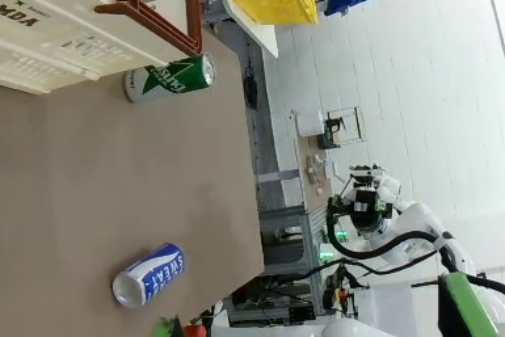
the blue-and-white can at pixel [150, 276] est. width = 0.053 m
nearer item, the blue-and-white can at pixel [150, 276] vs the basket = The basket
distance from camera to the green can at pixel [171, 78] = 0.666 m
